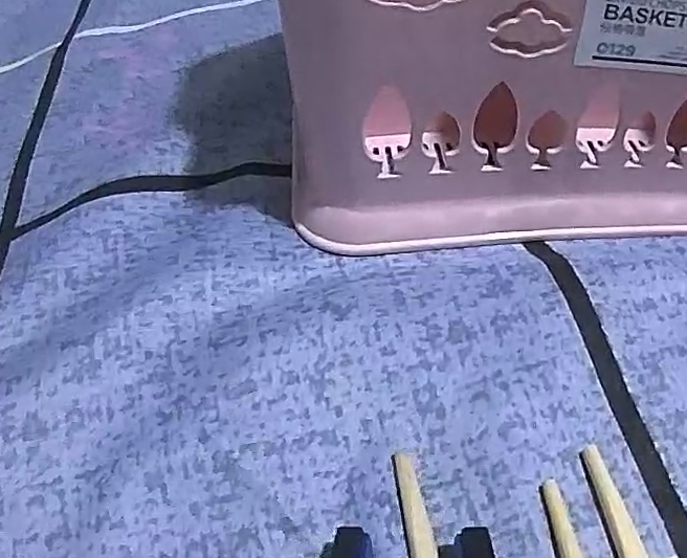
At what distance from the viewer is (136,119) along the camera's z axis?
23.5 centimetres

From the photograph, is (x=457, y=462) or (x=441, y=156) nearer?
(x=457, y=462)

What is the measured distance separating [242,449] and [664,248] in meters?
0.130

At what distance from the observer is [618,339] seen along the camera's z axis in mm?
151

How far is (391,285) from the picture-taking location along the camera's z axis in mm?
166

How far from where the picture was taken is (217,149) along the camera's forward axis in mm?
215

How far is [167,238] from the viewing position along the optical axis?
0.185 meters

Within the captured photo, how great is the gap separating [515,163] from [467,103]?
25 mm

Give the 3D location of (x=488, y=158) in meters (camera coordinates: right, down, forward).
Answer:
(0.038, -0.033, 0.166)

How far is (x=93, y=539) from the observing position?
0.406ft

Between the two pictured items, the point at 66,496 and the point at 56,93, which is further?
the point at 56,93

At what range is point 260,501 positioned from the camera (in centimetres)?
12.8

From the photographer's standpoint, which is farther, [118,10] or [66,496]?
[118,10]

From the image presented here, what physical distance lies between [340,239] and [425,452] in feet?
0.225

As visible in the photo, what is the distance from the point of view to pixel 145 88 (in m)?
0.253

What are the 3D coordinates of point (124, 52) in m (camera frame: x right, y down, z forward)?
(-0.105, -0.109, 0.281)

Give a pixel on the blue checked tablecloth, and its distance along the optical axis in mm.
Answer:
(109, 382), 150 mm

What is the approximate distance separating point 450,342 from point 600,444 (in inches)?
1.70

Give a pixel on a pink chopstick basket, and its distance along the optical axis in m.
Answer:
[529,67], 0.145 m
